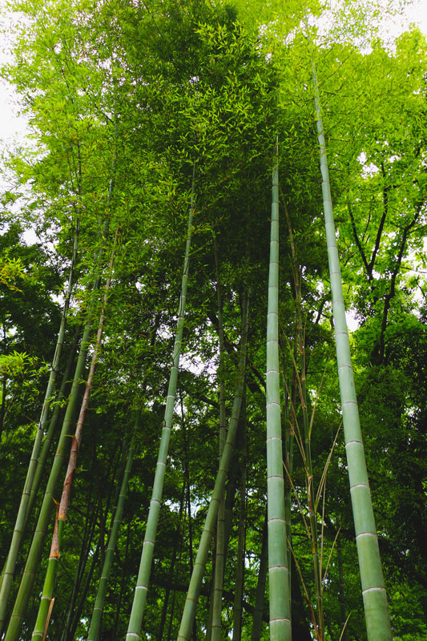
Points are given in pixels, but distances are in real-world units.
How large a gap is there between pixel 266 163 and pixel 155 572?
5.84 m

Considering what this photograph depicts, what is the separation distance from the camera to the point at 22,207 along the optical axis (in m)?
5.56

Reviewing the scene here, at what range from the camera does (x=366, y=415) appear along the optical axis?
529cm

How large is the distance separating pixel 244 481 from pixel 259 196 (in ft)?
10.0

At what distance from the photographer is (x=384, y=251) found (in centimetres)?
695

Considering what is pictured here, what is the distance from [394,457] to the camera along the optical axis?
547cm

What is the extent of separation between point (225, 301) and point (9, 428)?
3.66 m

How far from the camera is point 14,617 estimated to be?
10.2 ft

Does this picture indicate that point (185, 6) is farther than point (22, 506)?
Yes

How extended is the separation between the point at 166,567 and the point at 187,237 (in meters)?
5.30

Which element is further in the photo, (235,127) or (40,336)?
(40,336)

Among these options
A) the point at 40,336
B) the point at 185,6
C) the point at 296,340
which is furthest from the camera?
the point at 40,336

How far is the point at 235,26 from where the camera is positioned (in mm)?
4359

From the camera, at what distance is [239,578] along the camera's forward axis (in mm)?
4305

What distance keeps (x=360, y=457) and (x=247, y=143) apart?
3.19 meters

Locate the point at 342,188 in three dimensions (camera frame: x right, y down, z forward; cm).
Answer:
(122, -125, 414)

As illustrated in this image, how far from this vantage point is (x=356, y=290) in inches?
284

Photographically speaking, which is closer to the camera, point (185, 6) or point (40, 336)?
point (185, 6)

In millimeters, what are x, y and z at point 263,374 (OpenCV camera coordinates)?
(733, 798, 6445)

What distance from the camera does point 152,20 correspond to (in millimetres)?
4527

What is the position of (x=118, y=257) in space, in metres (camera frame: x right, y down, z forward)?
(-0.88, -0.58, 4.03)

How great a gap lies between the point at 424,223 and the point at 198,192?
413 cm

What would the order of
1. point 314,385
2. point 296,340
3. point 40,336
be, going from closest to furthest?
point 296,340, point 40,336, point 314,385
